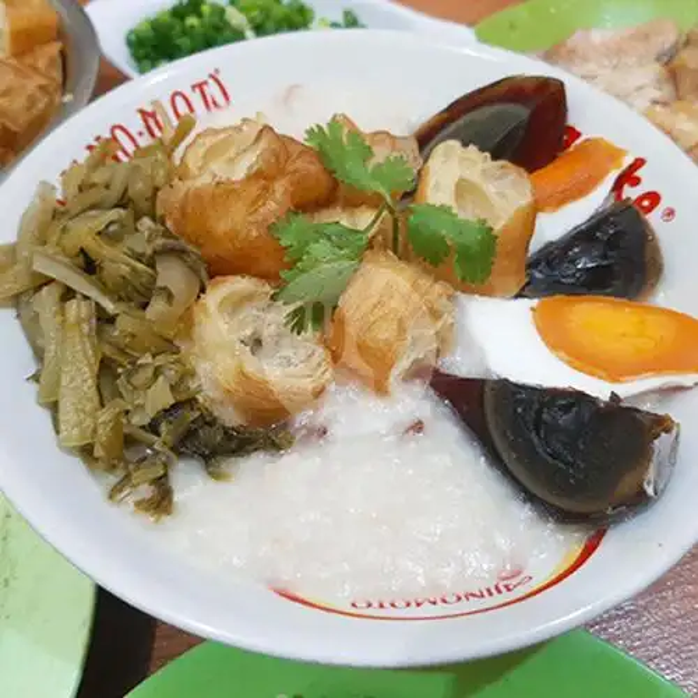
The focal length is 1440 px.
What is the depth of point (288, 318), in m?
0.332
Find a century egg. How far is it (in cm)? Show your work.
Pixel: (568, 443)
Endpoints: (432, 384), (666, 482)
Size in pixels = √((666 − 432)² + (482 − 384)²) = 254 px
Actual size ≈ 5.6 cm
Distance = focal length × actual size ÷ size in pixels = 1440 × 5.6 ÷ 254 = 31.7 cm
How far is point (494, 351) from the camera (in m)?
0.333
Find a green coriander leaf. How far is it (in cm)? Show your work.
Pixel: (317, 267)
Endpoints: (300, 331), (328, 224)
Size in pixels = √((328 − 300)² + (331 − 224)²) = 111 px
Actual size ≈ 2.6 cm
Distance = focal length × actual size ÷ size in pixels = 1440 × 2.6 ÷ 111 = 33.7 cm
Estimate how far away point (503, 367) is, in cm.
33.2
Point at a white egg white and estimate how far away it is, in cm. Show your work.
Pixel: (574, 211)
Endpoints: (531, 246), (631, 161)
Size in pixels = √((631 − 531)² + (246 − 161)²) = 131 px
Actual size ≈ 3.3 cm
Distance = focal length × actual size ÷ size in pixels = 1440 × 3.3 ÷ 131 = 36.3 cm
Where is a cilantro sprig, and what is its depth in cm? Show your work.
Pixel: (351, 244)
Endpoints: (284, 247), (485, 222)
Size in pixels = √((485 − 284)² + (247 − 222)²) = 203 px
Actual size ≈ 4.7 cm
Distance = focal length × actual size ÷ size in pixels = 1440 × 4.7 ÷ 203 = 33.3 cm
